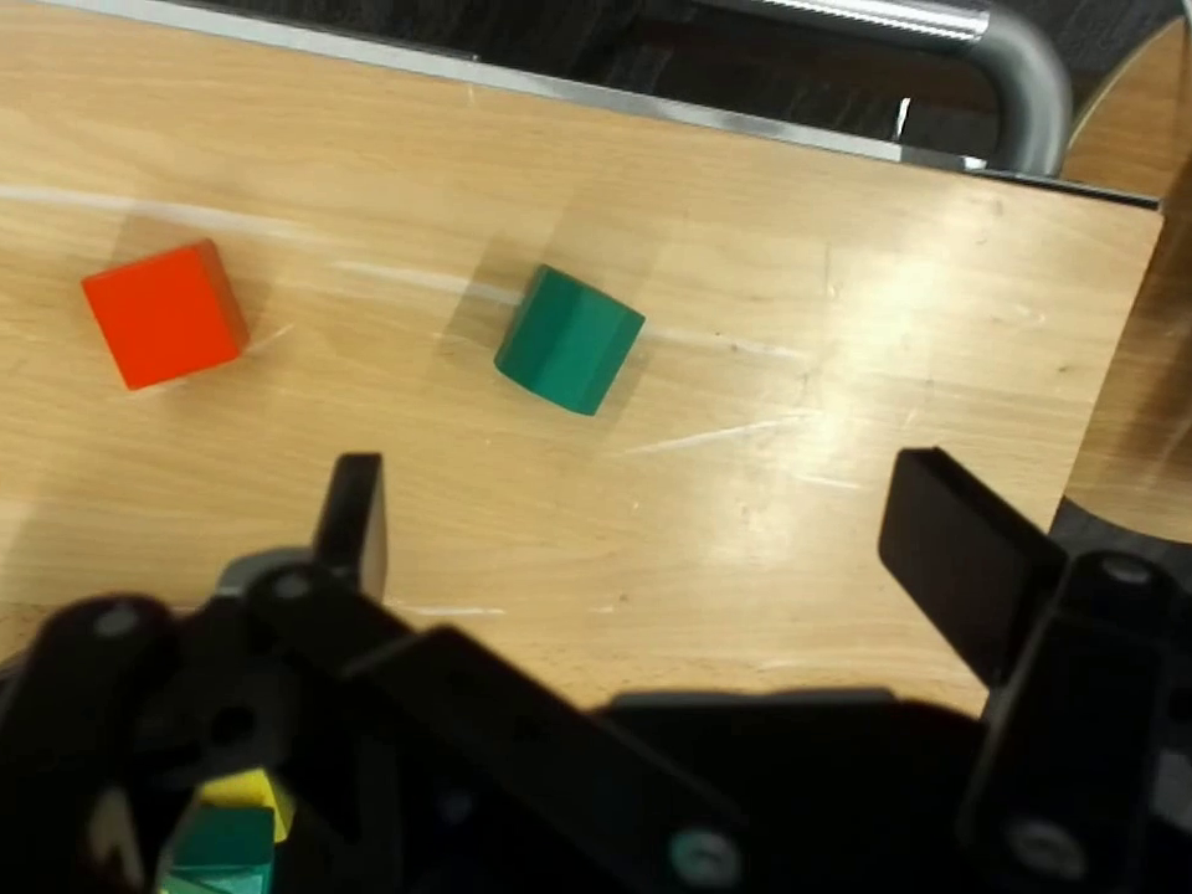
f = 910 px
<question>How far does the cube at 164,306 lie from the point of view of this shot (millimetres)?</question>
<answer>284 millimetres</answer>
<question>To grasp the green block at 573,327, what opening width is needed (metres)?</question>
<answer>0.040 metres</answer>
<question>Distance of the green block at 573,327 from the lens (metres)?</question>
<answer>0.298 metres</answer>
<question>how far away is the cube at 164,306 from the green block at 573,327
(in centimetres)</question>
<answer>12.9 centimetres</answer>
